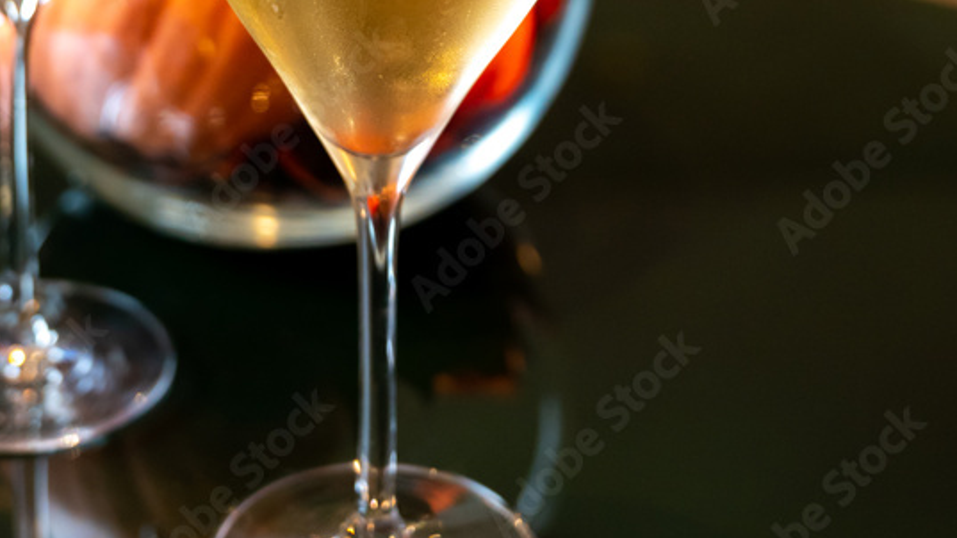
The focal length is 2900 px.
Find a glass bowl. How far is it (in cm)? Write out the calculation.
Location: (216, 86)
Edges: (50, 0), (510, 150)
Size in pixels = √((510 - 50)² + (150 - 0)²) = 484 px
Physical size ≈ 11.5 cm
Distance = focal length × physical size / size in pixels = 2900 × 11.5 / 484 = 68.9 cm
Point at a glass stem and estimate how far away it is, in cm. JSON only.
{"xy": [378, 362], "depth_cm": 58.7}
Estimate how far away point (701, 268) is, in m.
0.68
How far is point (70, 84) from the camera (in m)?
0.69
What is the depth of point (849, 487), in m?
0.61
